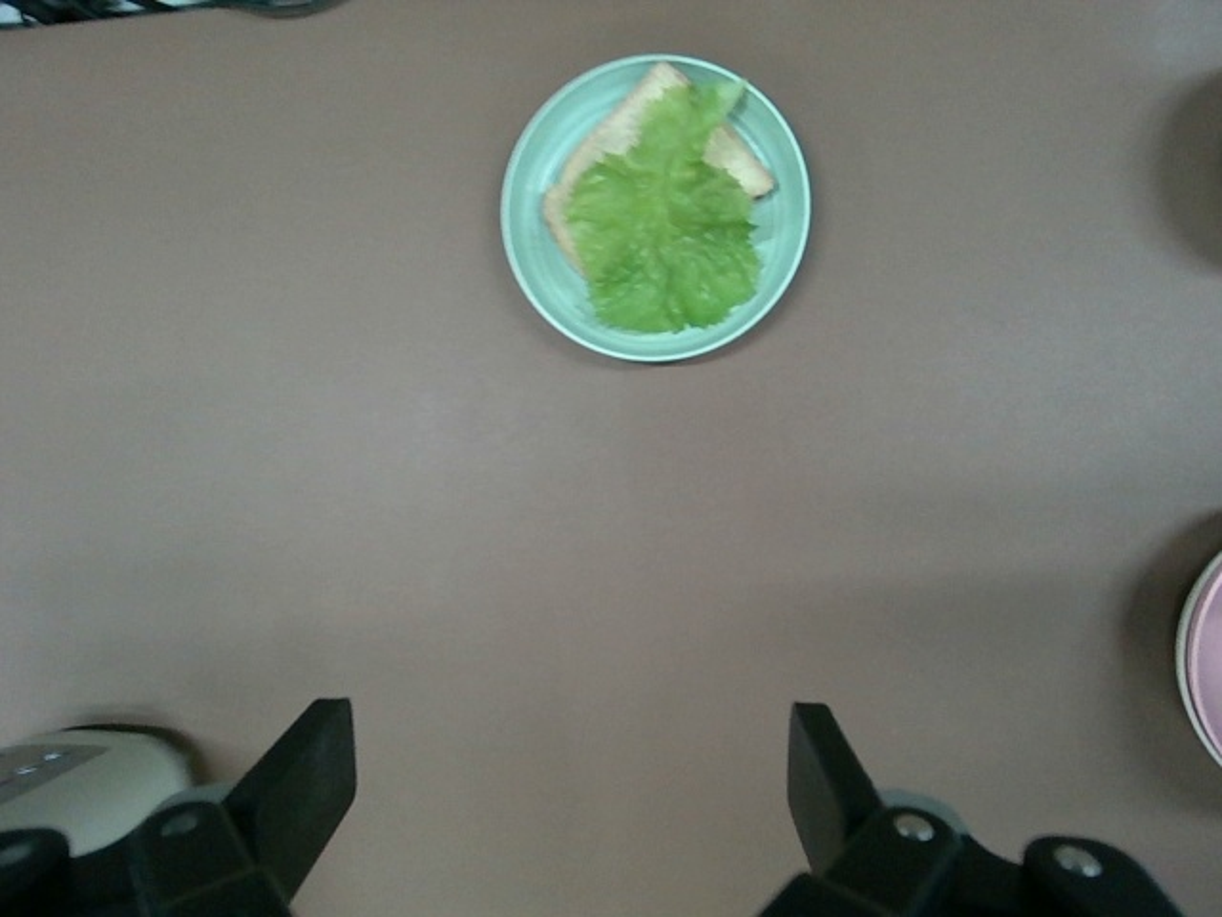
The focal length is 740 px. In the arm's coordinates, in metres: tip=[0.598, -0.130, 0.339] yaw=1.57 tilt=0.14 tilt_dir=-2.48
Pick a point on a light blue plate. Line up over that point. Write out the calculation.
Light blue plate: at (554, 287)
Spot straight below the gripper: (647, 569)
Error right in the image ~ -0.057 m
Error up in the image ~ 0.190 m
Image right, in the arm's axes = (cos(yaw), sin(yaw)) = (cos(1.57), sin(1.57)) = (0.001, 1.000)
Image up, in the arm's axes = (-sin(yaw), cos(yaw)) = (-1.000, 0.001)
Move = error right * image right + error up * image up = -0.057 * (0.001, 1.000) + 0.190 * (-1.000, 0.001) = (-0.190, -0.057) m
New position = tip + move = (0.598, -0.130) + (-0.190, -0.057) = (0.408, -0.187) m
Distance to move = sqrt((-0.190)**2 + (-0.057)**2) = 0.198 m
Lined up before moving (within 0.02 m)? 0.198 >= 0.02, so no
